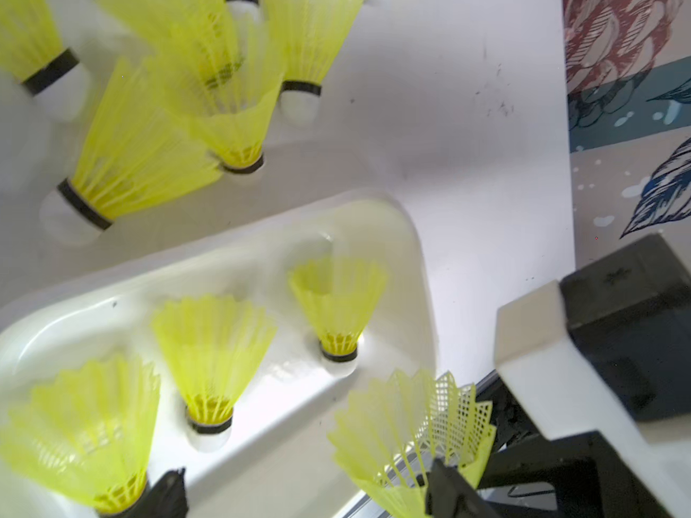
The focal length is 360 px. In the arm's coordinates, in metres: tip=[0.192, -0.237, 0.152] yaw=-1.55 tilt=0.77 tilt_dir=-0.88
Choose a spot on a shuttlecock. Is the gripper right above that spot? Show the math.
Shuttlecock: pixel (198, 346)
Where the gripper would land: (182, 382)
Gap right in the picture ≈ 0.007 m
Gap up in the picture ≈ 0.017 m
Picture right, in the arm's axes = (cos(yaw), sin(yaw)) = (cos(-1.55), sin(-1.55)) = (0.021, -1.000)
Picture up, in the arm's axes = (-sin(yaw), cos(yaw)) = (1.000, 0.021)
Move = gap right * picture right + gap up * picture up = 0.007 * (0.021, -1.000) + 0.017 * (1.000, 0.021) = (0.017, -0.007) m
Target = tip + move = (0.192, -0.237) + (0.017, -0.007) = (0.209, -0.244) m
Length of the move = sqrt(0.017^2 + (-0.007)^2) = 0.018 m
Lined up (within 0.02 m)? 0.018 < 0.02, so yes
